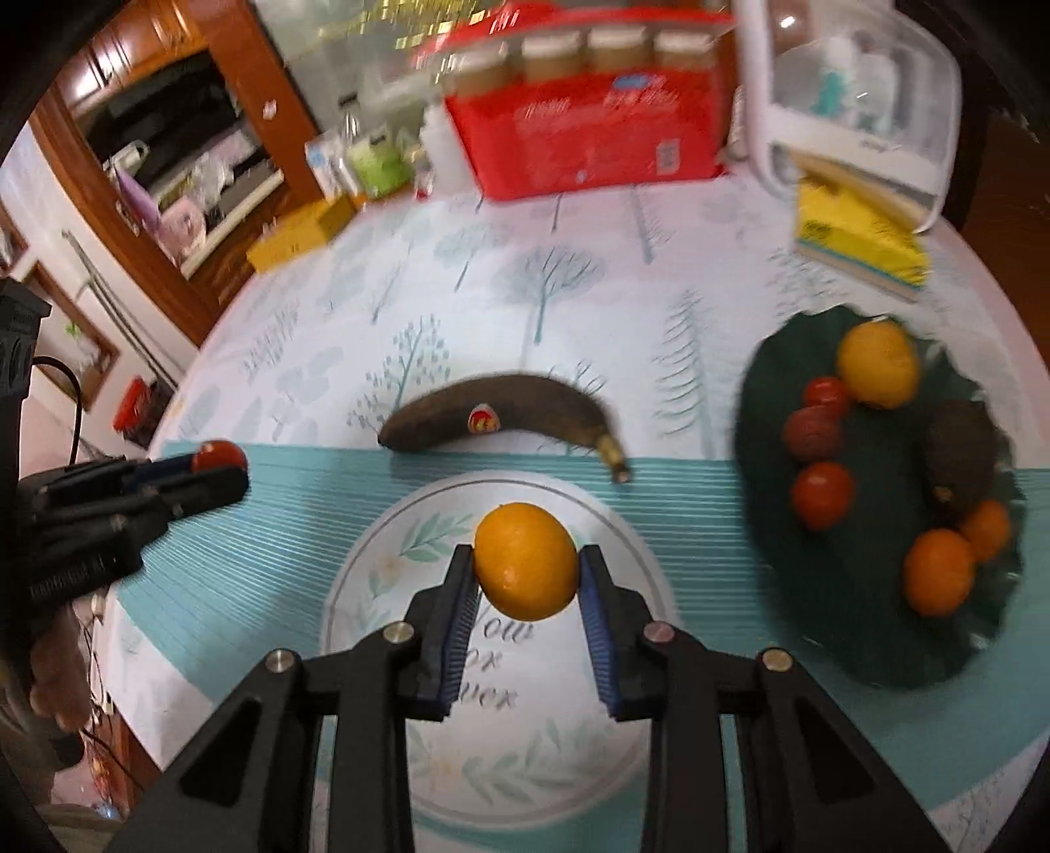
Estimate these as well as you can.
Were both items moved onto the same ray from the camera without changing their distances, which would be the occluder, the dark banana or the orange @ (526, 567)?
the orange
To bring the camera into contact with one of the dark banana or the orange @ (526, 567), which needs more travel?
the dark banana
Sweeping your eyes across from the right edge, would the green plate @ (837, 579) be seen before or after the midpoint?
before
